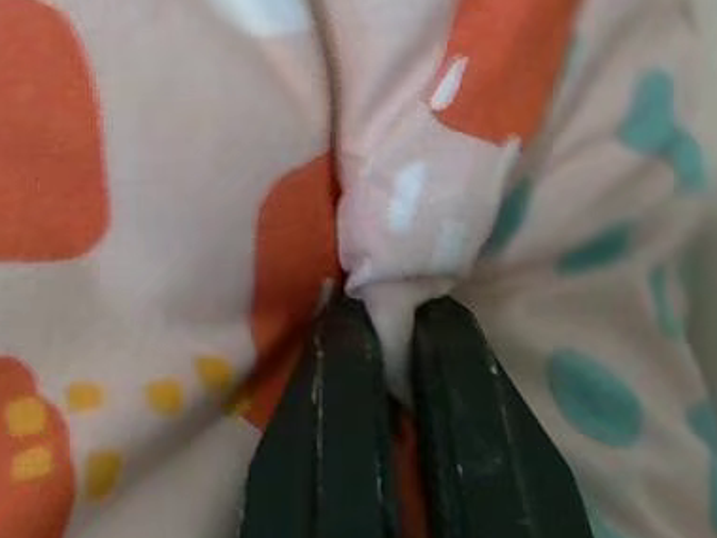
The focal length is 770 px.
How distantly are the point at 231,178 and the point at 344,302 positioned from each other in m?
0.021

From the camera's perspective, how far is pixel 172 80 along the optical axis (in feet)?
0.299

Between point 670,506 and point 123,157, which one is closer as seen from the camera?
point 123,157

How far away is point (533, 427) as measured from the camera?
0.263ft

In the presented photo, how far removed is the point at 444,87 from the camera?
0.096 metres

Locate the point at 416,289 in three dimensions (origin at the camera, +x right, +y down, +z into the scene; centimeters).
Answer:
(0.7, 0.2, 9.6)

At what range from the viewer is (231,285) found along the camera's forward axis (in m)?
0.094

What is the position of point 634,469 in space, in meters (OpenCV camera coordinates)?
(0.037, 0.027, 0.107)

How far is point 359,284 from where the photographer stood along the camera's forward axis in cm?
9.8

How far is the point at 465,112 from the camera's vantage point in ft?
0.313

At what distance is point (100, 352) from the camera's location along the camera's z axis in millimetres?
84

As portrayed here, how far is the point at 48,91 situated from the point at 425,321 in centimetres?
5.1

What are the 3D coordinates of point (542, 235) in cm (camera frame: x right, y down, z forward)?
(2.6, -0.5, 10.8)

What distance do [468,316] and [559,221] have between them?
0.086ft

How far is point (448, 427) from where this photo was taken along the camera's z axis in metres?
0.079

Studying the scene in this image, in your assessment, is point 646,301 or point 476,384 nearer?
point 476,384

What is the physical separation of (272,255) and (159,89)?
0.082 ft

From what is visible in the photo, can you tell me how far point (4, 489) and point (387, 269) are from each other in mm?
49

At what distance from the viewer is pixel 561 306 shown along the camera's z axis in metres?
0.112

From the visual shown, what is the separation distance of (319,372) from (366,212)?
0.074 feet
